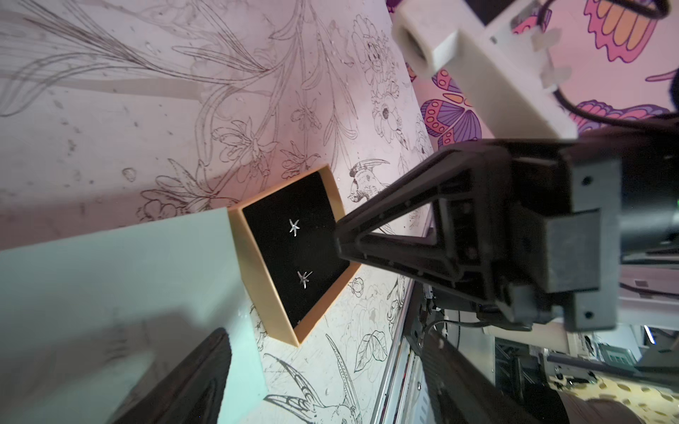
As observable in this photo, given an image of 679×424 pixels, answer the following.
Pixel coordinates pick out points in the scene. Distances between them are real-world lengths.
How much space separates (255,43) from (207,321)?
0.191m

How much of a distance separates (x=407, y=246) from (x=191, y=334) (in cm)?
11.2

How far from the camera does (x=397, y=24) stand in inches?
4.27

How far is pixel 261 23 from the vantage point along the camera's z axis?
0.198 m

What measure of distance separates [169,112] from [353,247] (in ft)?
0.421

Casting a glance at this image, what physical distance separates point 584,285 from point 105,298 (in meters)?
0.165

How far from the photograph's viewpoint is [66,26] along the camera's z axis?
10.9 centimetres

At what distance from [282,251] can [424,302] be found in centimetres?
28.1

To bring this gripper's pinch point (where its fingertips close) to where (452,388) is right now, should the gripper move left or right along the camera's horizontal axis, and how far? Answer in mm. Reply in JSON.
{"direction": "right", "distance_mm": 39}

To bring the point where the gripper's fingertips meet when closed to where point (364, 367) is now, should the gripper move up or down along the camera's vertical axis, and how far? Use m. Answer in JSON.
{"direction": "down", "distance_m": 0.103}

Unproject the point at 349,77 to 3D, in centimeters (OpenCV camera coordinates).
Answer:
(2.7, -15.1, 29.4)

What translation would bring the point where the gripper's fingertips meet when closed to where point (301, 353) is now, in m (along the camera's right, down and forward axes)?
(-0.020, 0.056, 0.091)

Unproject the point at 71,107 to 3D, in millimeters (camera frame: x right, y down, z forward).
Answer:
(-115, -43, 107)

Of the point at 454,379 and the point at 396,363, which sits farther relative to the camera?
the point at 396,363

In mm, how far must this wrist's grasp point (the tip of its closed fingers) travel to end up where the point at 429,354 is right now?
39

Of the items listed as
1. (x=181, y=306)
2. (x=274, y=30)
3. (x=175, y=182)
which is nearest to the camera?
(x=181, y=306)

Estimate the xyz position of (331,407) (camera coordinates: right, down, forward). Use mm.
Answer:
(3, 159, 202)

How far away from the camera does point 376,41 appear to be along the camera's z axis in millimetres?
371

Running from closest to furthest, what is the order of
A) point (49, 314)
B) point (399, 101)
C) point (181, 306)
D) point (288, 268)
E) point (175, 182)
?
1. point (49, 314)
2. point (181, 306)
3. point (175, 182)
4. point (288, 268)
5. point (399, 101)

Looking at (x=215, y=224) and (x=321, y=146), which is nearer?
(x=215, y=224)

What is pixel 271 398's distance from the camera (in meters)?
0.163

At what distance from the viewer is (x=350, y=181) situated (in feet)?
0.877

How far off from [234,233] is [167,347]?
56 millimetres

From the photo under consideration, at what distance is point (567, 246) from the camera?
80 millimetres

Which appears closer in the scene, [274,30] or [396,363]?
[274,30]

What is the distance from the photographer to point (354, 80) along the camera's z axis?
303 millimetres

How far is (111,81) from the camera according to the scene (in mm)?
119
